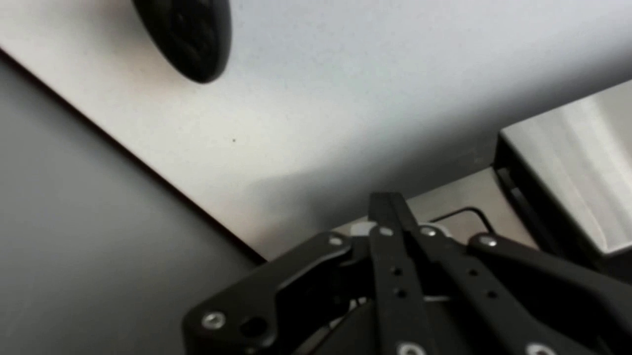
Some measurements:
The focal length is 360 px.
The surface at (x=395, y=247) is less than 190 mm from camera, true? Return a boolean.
True

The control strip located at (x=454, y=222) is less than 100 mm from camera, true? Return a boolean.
False

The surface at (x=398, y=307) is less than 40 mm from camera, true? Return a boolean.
False

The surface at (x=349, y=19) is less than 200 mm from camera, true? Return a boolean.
True

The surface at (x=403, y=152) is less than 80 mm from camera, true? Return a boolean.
False

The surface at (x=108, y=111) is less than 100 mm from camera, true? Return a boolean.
False

